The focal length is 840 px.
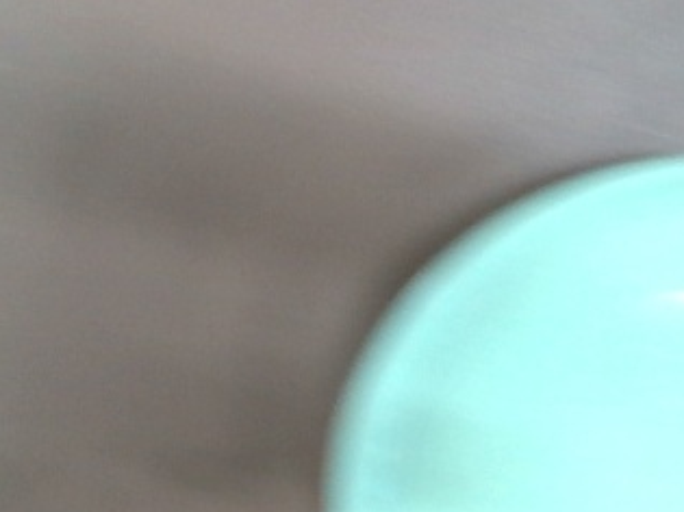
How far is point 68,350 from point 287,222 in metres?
0.080

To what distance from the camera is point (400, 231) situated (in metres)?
0.243

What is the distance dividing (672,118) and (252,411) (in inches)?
5.81

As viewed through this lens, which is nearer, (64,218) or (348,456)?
(348,456)

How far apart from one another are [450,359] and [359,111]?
7.4 centimetres

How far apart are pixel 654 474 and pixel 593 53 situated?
0.400ft

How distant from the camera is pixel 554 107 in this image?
0.761 feet

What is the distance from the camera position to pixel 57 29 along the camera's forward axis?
0.247m

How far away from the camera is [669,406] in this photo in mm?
237

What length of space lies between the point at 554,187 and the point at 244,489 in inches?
5.21

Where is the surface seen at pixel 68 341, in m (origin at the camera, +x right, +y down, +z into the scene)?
(-0.084, 0.027, 0.262)

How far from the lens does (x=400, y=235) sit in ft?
0.797

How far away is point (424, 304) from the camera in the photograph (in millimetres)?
227

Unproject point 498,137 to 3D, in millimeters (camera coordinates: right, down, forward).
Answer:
(43, -32, 235)

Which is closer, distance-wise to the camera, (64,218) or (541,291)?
(541,291)

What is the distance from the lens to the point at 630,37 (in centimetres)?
22.6

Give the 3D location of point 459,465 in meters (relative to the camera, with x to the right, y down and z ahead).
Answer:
(0.035, 0.063, 0.247)

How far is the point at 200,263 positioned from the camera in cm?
25.2

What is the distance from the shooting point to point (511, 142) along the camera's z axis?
9.25 inches
